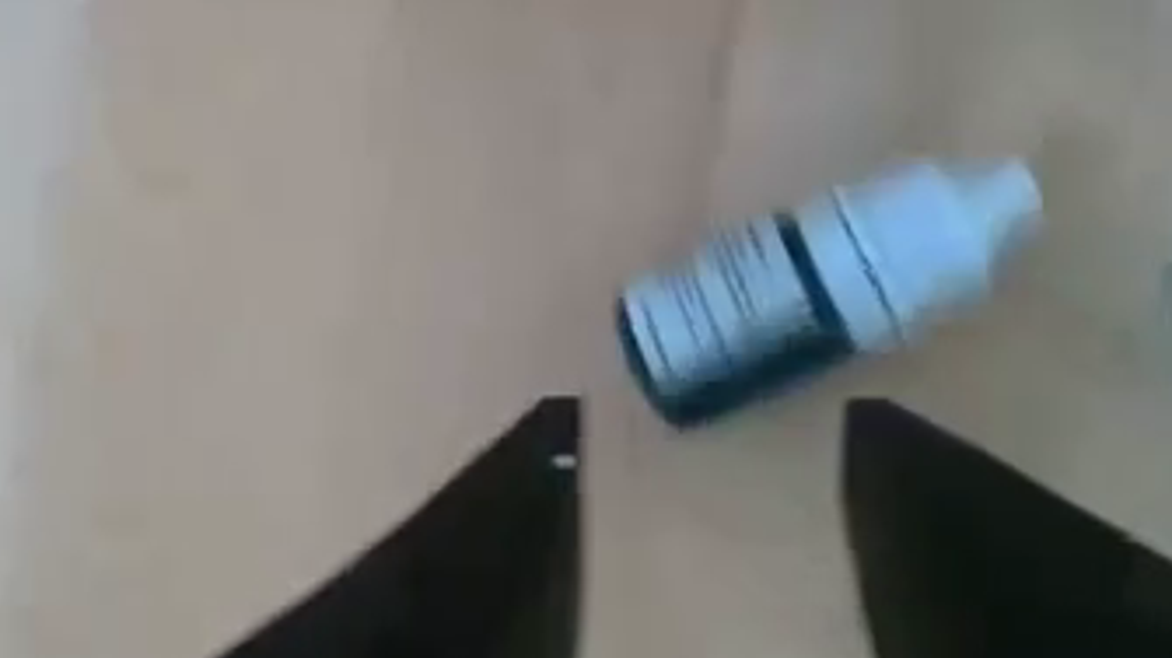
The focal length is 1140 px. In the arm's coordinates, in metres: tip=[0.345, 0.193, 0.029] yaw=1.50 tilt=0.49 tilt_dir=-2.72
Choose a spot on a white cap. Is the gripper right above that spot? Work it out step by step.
White cap: pixel (911, 232)
Spot straight below the gripper: (748, 414)
Gap right in the image: about 0.020 m
Gap up in the image: about 0.021 m
Image right, in the arm's axes = (cos(yaw), sin(yaw)) = (cos(1.50), sin(1.50)) = (0.071, 0.997)
Image up, in the arm's axes = (-sin(yaw), cos(yaw)) = (-0.997, 0.071)
Move = gap right * image right + gap up * image up = 0.020 * (0.071, 0.997) + 0.021 * (-0.997, 0.071) = (-0.020, 0.021) m
Target = tip + move = (0.345, 0.193) + (-0.020, 0.021) = (0.325, 0.214) m
Length of the move = sqrt((-0.020)^2 + 0.021^2) = 0.029 m
Lined up (within 0.02 m)? 0.029 >= 0.02, so no
